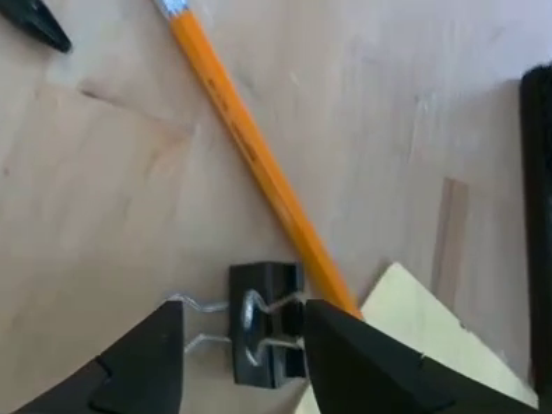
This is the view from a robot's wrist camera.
What does the arm have to do, in the gripper's frame, to bring its fingertips to the black binder clip at (264, 340)? I need it in centimetres. No need to be exact. Answer: right: 0 centimetres, down: 1 centimetre, forward: 1 centimetre
The gripper tips — how far from the orange pencil at (246, 151)? I need it in centimetres. No need to be exact. Answer: 5 centimetres
